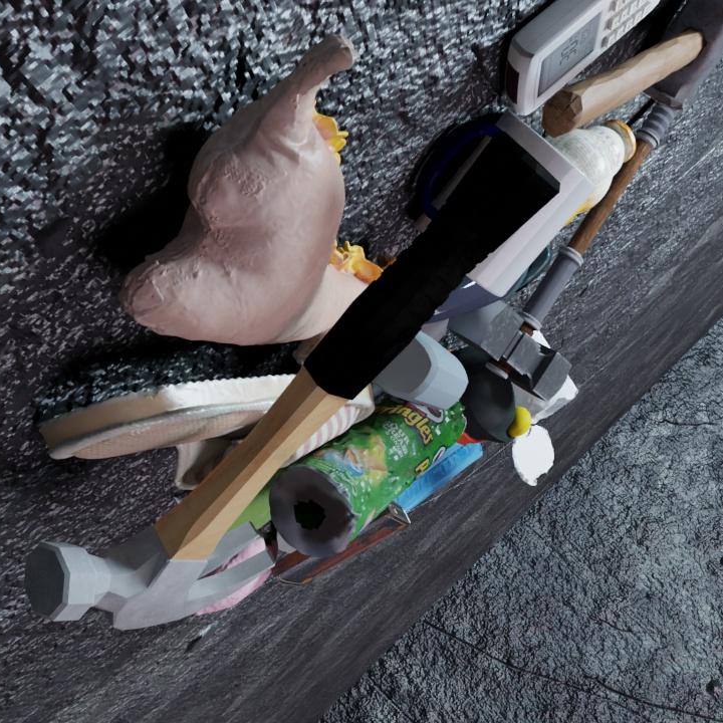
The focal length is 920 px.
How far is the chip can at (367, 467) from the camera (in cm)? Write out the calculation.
Edge pixels: (298, 552), (458, 401)
Physical size parallel to the image plane: about 17.6 cm
Size in the image = sqrt((458 - 298)^2 + (552 - 401)^2) = 220 px
Depth = focal length * physical size / size in the image = 920 * 17.6 / 220 = 73.6 cm
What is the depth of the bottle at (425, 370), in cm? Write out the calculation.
Edge pixels: (436, 341), (384, 393)
Physical size parallel to the image plane: about 5.6 cm
Size in the image = sqrt((436 - 384)^2 + (393 - 341)^2) = 74 px
Depth = focal length * physical size / size in the image = 920 * 5.6 / 74 = 69.6 cm
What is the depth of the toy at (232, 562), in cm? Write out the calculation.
Edge pixels: (196, 615), (272, 548)
Physical size parallel to the image plane: about 9.2 cm
Size in the image = sqrt((272 - 196)^2 + (615 - 548)^2) = 101 px
Depth = focal length * physical size / size in the image = 920 * 9.2 / 101 = 83.8 cm
